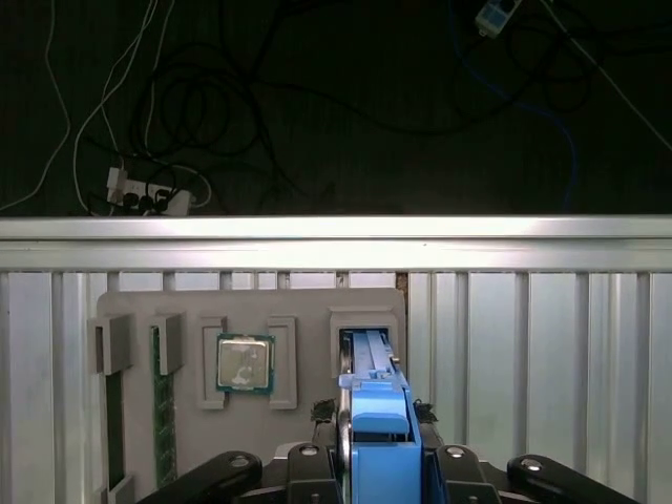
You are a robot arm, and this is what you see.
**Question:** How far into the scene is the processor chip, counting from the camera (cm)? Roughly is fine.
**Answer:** 26 centimetres

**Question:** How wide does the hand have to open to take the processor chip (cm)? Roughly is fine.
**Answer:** 3 centimetres

